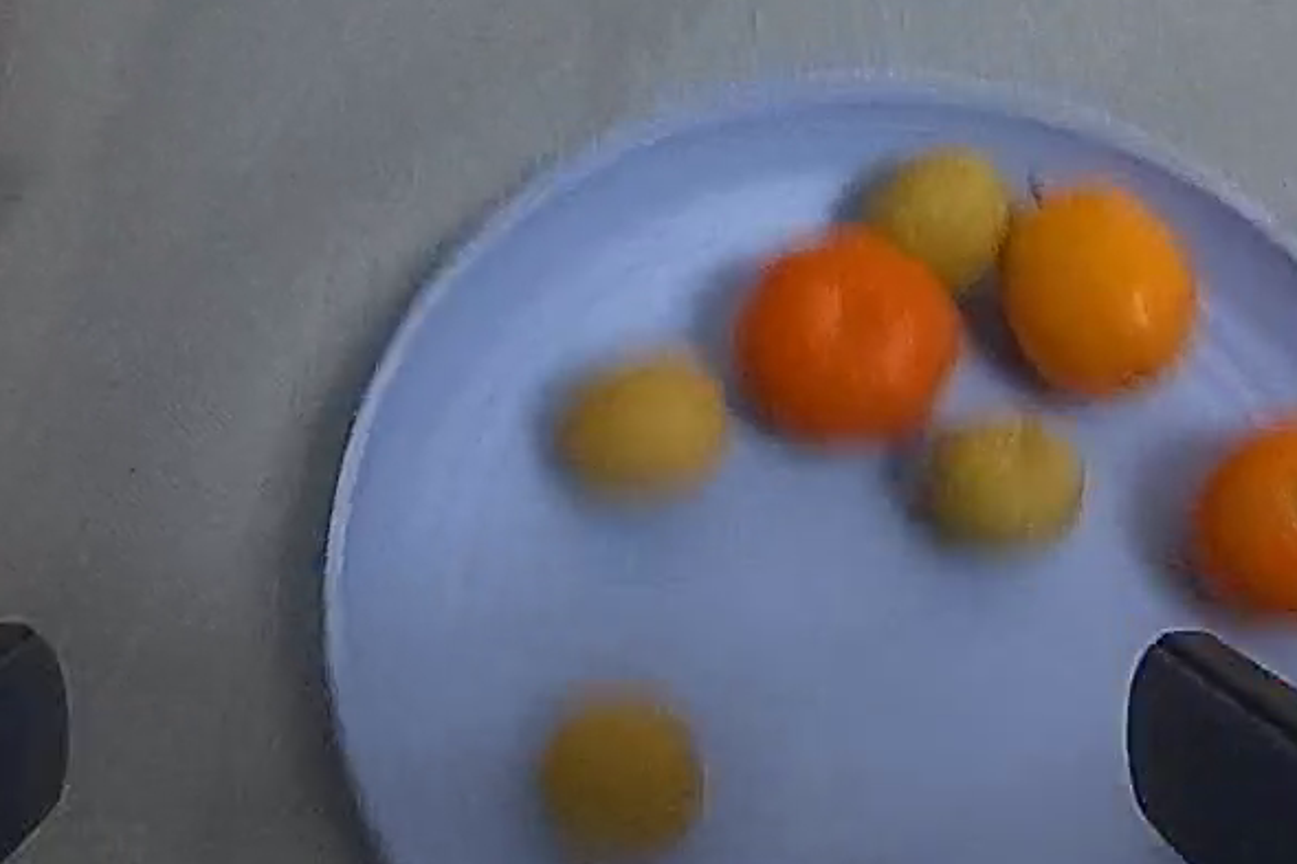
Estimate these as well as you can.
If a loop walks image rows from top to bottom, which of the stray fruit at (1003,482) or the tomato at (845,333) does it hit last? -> The stray fruit
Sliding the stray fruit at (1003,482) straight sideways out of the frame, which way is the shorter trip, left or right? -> Right
